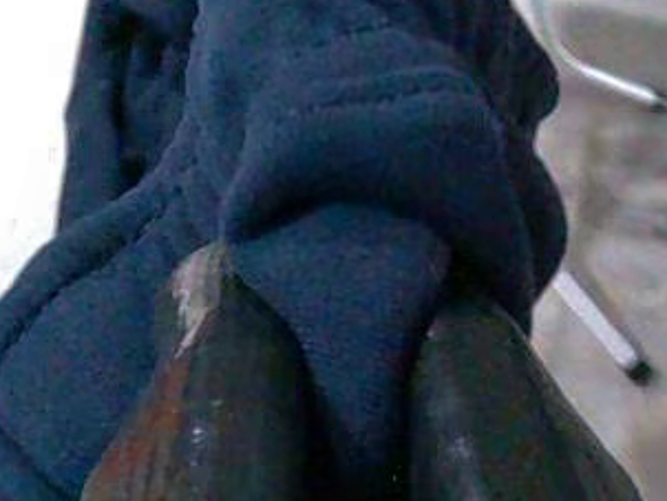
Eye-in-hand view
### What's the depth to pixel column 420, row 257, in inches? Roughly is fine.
It's about 3 inches away.

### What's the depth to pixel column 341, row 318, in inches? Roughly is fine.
It's about 3 inches away.

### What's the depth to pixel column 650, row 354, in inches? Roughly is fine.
It's about 42 inches away.

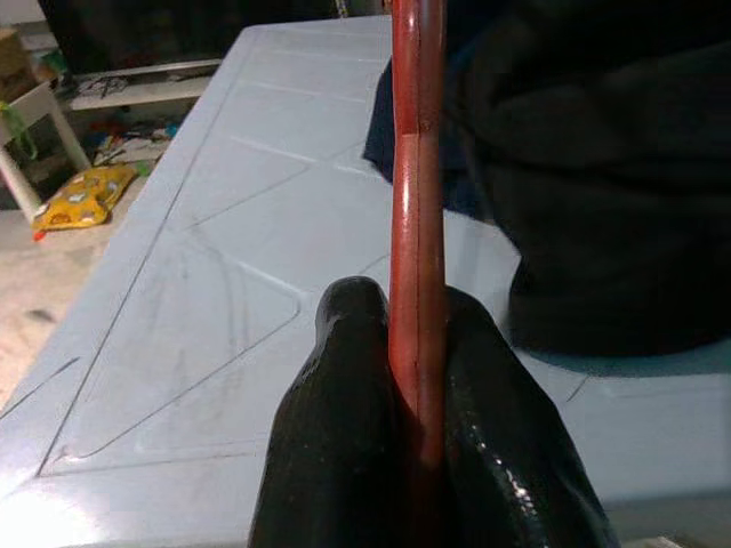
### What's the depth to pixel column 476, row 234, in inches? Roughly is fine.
It's about 10 inches away.

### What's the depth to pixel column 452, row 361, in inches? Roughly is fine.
It's about 3 inches away.

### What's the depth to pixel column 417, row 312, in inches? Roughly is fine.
It's about 3 inches away.

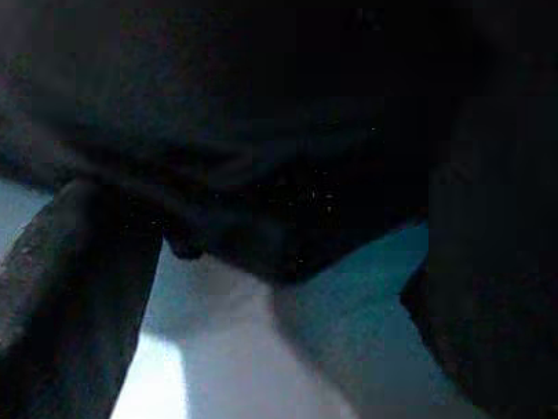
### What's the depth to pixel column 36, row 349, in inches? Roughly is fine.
It's about 2 inches away.

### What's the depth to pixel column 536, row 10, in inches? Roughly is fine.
It's about 2 inches away.

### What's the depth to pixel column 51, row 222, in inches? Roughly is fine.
It's about 3 inches away.

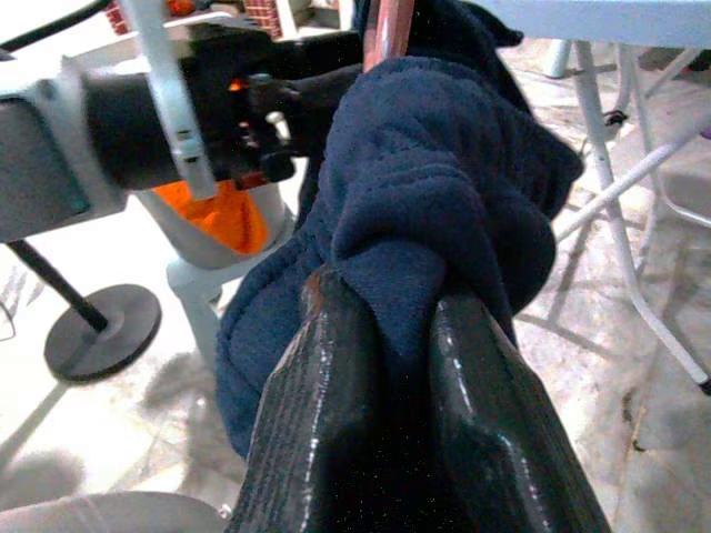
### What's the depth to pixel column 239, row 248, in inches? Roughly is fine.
It's about 31 inches away.

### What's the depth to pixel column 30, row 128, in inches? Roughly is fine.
It's about 6 inches away.

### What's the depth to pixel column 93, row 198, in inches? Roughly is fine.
It's about 7 inches away.

